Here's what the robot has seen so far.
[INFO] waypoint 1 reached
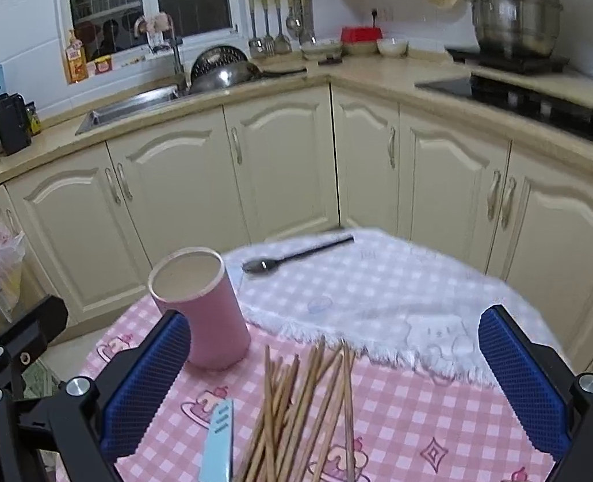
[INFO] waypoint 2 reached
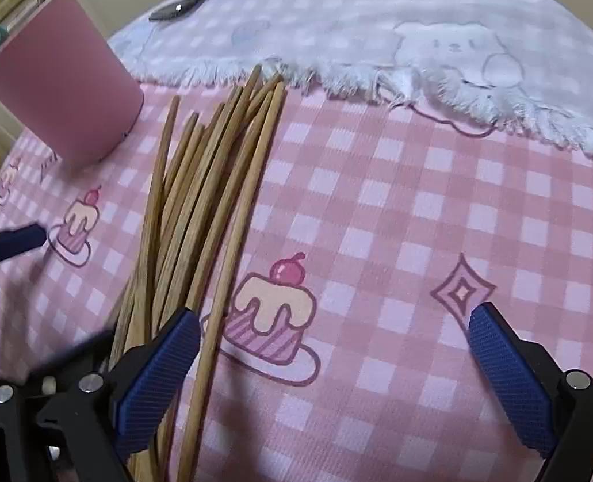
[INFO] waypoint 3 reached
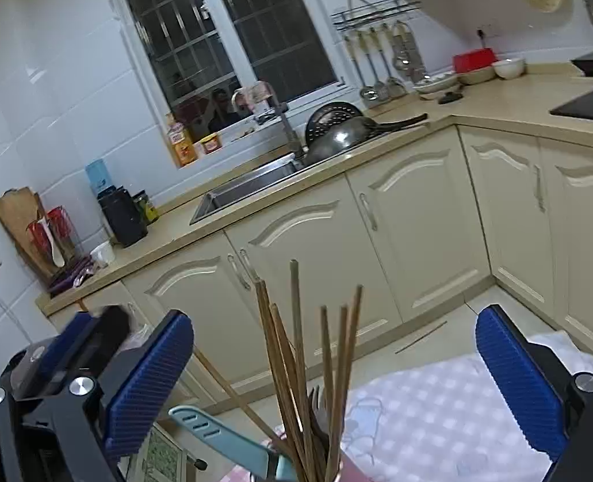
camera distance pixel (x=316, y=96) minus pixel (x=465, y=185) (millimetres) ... 435
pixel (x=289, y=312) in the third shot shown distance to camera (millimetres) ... 1275
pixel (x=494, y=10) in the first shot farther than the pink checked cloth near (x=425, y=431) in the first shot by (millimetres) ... 432
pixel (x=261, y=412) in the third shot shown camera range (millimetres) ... 1361
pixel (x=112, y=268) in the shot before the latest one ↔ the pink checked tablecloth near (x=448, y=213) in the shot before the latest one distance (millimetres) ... 172
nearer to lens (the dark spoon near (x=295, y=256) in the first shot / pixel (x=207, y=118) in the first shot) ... dark spoon near (x=295, y=256) in the first shot
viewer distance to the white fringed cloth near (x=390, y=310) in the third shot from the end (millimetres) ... 406
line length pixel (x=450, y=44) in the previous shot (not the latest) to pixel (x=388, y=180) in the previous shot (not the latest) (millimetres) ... 101
